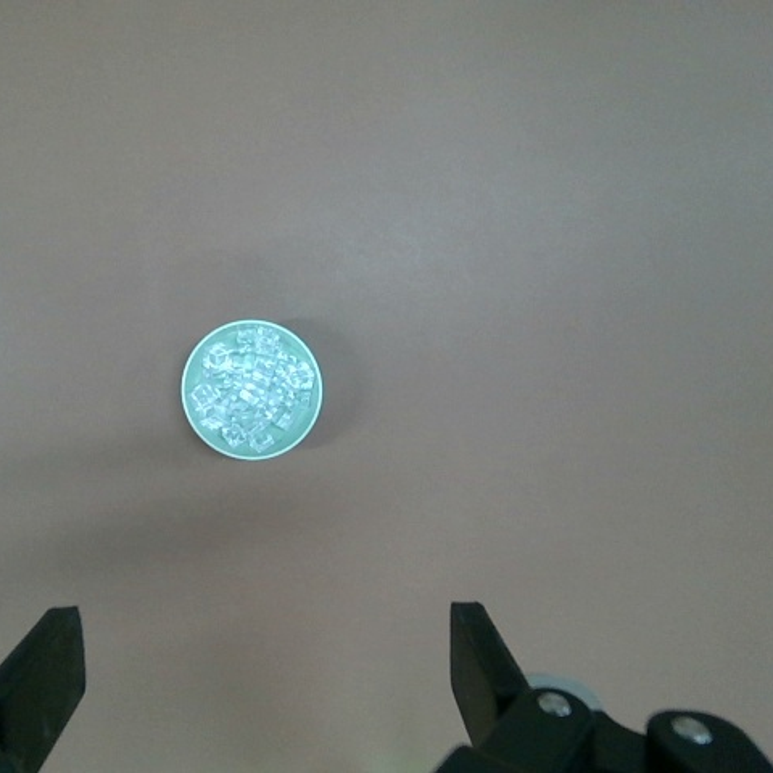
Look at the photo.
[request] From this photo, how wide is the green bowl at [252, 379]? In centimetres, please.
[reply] About 13.3 centimeters
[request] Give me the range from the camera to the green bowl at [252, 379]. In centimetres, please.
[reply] About 61.4 centimeters
